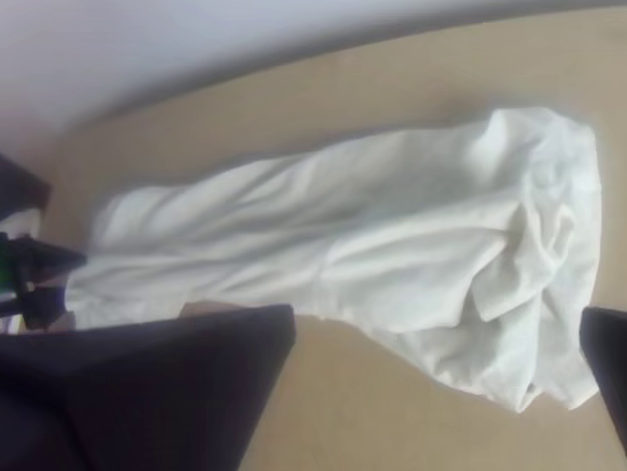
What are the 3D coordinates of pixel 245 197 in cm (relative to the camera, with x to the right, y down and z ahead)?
(-6.7, -3.5, 44.1)

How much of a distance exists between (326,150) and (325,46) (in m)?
0.28

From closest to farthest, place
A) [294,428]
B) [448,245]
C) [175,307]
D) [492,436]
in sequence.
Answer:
[492,436] < [448,245] < [294,428] < [175,307]

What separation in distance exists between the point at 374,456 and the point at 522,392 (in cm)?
11.7

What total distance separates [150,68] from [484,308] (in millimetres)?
697

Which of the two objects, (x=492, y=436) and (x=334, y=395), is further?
(x=334, y=395)

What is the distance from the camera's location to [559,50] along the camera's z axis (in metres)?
0.33

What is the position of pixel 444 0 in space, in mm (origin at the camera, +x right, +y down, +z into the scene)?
(147, -286, 490)

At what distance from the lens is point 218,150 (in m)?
0.52

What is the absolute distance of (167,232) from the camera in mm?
482

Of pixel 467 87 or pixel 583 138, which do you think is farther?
pixel 467 87

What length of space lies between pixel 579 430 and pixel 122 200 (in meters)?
0.52

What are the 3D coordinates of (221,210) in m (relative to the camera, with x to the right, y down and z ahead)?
(-0.093, -0.023, 0.452)

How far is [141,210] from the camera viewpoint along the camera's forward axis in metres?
0.52

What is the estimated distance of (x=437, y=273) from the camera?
0.30m

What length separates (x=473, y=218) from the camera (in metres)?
0.29

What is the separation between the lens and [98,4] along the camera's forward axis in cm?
60.0

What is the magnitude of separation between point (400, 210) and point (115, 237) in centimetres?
35.9

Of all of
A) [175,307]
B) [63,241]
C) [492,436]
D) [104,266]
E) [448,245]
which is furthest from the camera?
[63,241]

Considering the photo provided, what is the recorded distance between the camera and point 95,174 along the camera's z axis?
2.237 ft

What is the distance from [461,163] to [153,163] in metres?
0.43

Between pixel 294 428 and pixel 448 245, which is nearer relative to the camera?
pixel 448 245

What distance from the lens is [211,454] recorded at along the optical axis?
79 mm
